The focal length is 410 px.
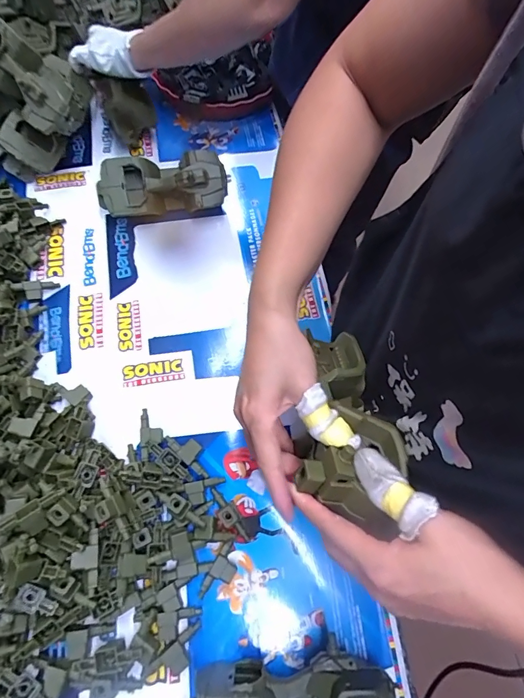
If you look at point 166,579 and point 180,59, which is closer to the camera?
point 166,579

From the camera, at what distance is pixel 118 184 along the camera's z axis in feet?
1.865

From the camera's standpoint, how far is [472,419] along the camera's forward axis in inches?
8.63

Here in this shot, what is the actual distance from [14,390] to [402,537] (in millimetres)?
434

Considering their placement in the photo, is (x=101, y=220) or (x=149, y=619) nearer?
(x=149, y=619)

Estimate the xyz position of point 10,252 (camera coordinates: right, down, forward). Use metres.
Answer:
(-0.336, -0.129, 0.544)

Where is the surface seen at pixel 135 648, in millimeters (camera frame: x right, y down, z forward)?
(-119, 284, 385)

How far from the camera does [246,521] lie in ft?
1.497

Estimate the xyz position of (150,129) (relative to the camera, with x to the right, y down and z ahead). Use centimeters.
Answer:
(-17.9, -35.2, 65.2)

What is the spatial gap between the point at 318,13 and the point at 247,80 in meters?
0.192

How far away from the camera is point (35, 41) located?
599mm

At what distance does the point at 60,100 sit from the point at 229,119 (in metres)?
0.271

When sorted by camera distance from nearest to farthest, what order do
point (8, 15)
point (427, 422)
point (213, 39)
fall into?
point (427, 422)
point (213, 39)
point (8, 15)

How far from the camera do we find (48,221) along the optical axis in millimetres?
589

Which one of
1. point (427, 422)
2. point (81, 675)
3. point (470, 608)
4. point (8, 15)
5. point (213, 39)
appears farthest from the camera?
point (8, 15)

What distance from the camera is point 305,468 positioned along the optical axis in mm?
276

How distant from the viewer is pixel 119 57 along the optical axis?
563 millimetres

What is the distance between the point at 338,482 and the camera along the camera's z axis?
0.262 meters

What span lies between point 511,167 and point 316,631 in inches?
17.77

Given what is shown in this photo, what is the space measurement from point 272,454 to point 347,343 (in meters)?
0.149

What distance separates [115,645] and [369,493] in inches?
12.58

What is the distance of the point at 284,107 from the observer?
2.122ft

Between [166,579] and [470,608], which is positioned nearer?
[470,608]
